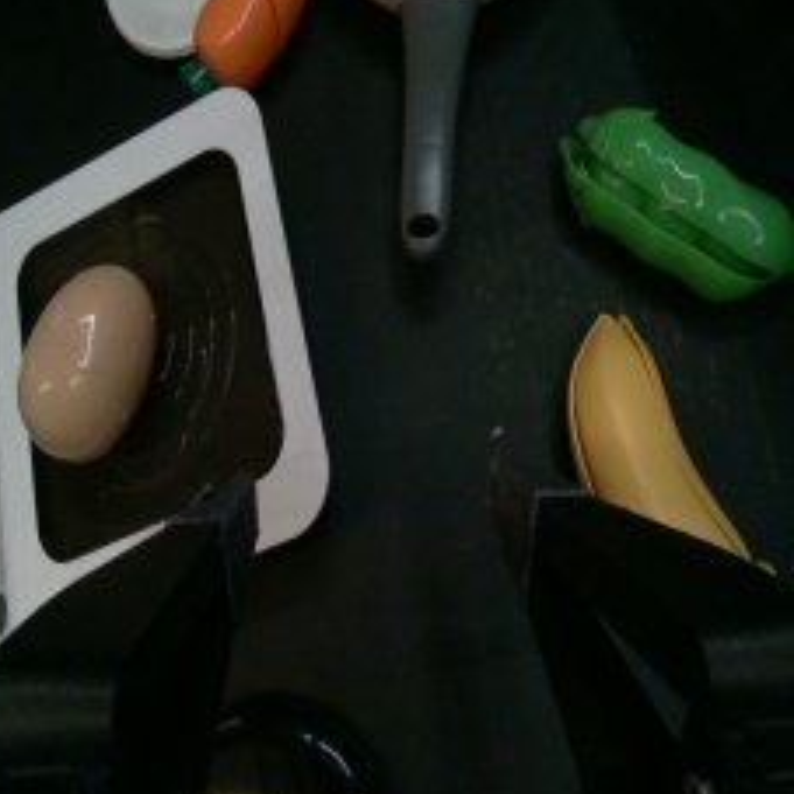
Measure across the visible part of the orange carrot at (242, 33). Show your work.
Real size: about 4.4 cm
Edge pixels: (194, 33), (292, 33)
Size in pixels = 292 - 194 = 98 px
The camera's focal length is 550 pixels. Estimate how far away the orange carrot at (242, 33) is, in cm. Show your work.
Depth = focal length * real size / size in pixels = 550 * 4.4 / 98 = 24.7 cm
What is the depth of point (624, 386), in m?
0.181
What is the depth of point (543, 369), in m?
0.216
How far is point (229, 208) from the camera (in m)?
0.227
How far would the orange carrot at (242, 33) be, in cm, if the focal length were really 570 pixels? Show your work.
Depth = focal length * real size / size in pixels = 570 * 4.4 / 98 = 25.6 cm
